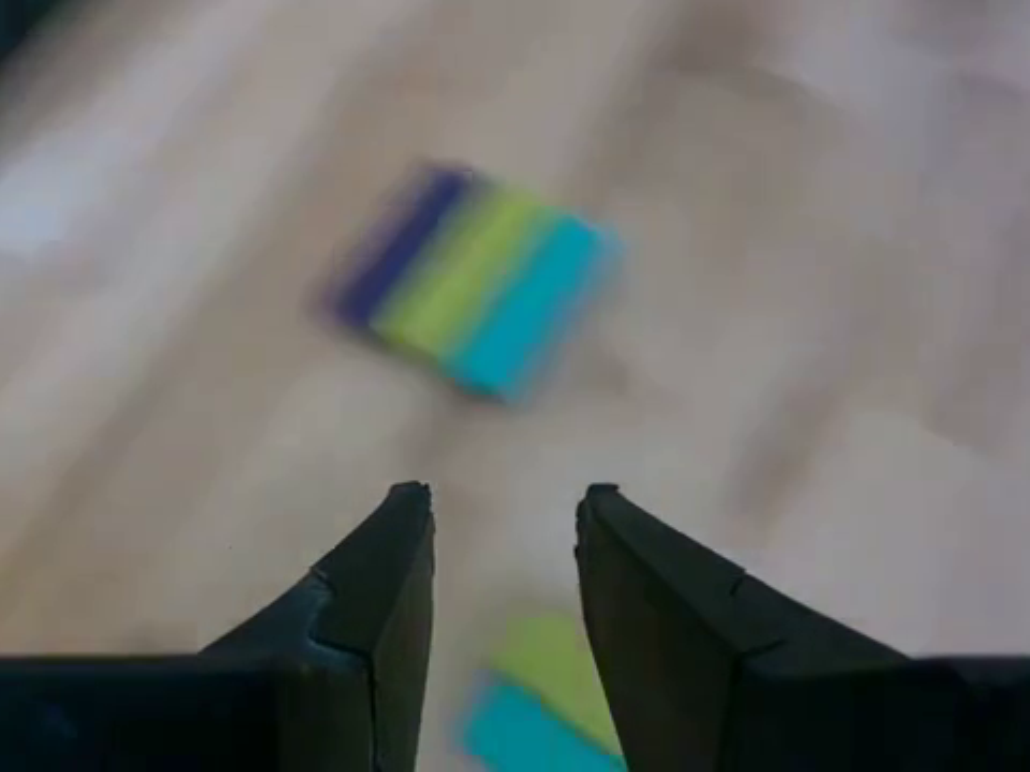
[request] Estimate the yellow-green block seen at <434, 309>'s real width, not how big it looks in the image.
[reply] 2.8 centimetres
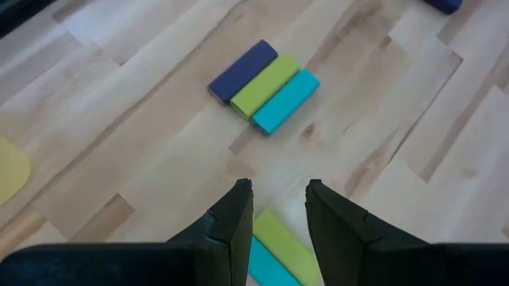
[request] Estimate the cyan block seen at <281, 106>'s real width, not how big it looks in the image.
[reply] 2.4 centimetres
